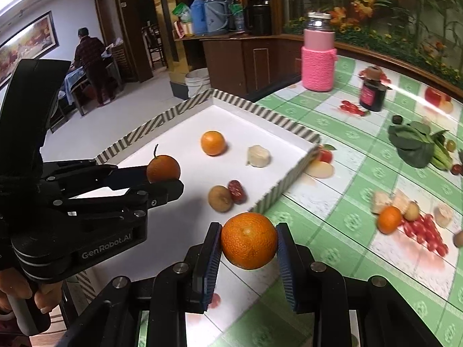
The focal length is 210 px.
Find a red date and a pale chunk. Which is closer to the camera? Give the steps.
Red date: pixel (237, 192), depth ≈ 22.5 cm
Pale chunk: pixel (259, 156), depth ≈ 26.0 cm
Comparison: 22.5 < 26.0
Closer: red date
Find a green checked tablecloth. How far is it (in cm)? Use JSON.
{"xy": [343, 220], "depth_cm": 21.1}
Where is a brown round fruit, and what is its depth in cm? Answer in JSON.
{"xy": [220, 198], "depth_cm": 21.4}
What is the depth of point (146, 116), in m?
2.05
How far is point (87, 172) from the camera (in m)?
0.13
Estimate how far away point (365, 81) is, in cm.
35.4
